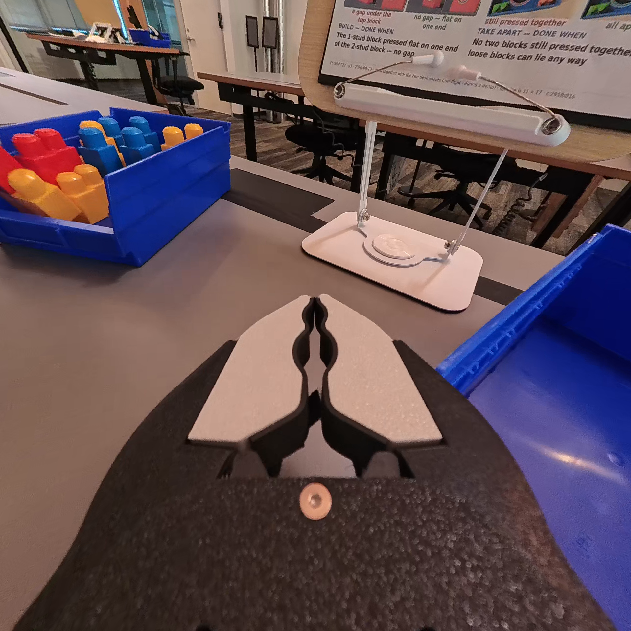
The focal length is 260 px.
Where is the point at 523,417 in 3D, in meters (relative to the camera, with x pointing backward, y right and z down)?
(-0.210, 0.165, 0.081)

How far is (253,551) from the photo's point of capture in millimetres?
43

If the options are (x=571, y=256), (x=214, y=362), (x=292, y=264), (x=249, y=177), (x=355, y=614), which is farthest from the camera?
(x=249, y=177)

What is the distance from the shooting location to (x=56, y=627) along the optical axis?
3.7 centimetres

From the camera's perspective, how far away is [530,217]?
7.473ft

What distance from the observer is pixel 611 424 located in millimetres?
211

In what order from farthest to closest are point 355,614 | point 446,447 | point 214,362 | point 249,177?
point 249,177
point 214,362
point 446,447
point 355,614

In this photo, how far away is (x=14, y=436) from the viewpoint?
174 mm

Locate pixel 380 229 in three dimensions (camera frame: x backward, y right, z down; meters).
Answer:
(-0.411, 0.101, -0.133)

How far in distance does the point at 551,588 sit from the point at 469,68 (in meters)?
0.331

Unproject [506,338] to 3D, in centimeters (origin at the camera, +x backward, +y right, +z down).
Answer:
(-16.3, 11.7, 1.4)

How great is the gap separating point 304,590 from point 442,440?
4.2cm

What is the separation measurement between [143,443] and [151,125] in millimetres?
573

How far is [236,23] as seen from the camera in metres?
3.833

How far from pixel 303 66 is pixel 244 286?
0.257m

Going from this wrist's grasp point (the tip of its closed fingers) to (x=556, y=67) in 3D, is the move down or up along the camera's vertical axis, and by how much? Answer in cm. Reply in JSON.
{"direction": "up", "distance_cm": 18.0}

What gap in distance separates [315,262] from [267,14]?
5634 millimetres

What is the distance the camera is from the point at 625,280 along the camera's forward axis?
0.244m

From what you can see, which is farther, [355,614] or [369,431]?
[369,431]

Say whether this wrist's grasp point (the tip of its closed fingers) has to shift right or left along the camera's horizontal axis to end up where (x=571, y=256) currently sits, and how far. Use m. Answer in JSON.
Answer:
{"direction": "right", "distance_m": 0.189}

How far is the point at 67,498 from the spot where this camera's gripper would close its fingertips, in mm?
184

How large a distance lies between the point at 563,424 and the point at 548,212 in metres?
2.561

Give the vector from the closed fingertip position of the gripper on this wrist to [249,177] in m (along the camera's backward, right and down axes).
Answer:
(-0.404, -0.136, -0.276)

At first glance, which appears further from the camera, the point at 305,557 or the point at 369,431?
the point at 369,431

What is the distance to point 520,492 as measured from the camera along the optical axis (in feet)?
0.178

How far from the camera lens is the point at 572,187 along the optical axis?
3.843ft

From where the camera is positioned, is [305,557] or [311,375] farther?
[311,375]
